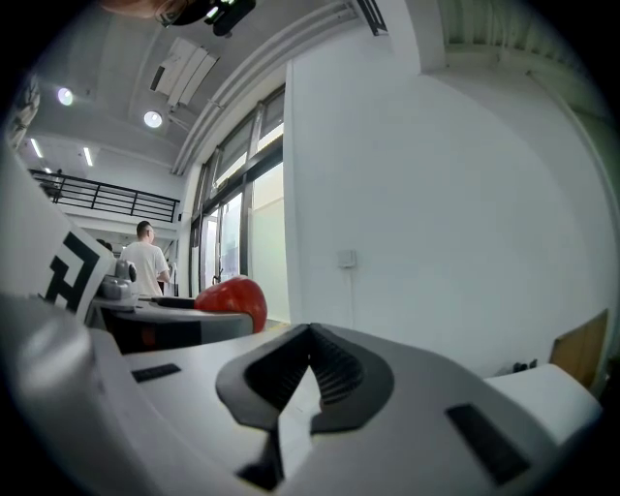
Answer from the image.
Checking: how far is the spot at pixel (242, 232) from my camera right now?
A. 78.0 cm
B. 160.7 cm
-> B. 160.7 cm
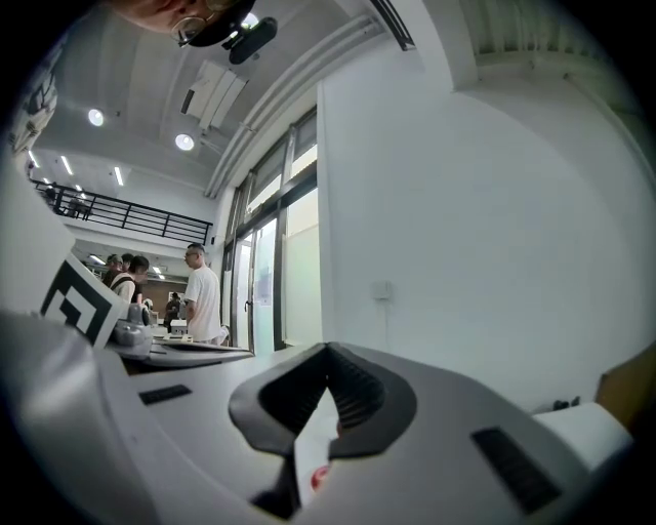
Checking: how far is the spot at pixel (247, 197) from my camera right now?
A. 301.5 cm
B. 834.5 cm
C. 501.6 cm
D. 181.2 cm
-> A. 301.5 cm
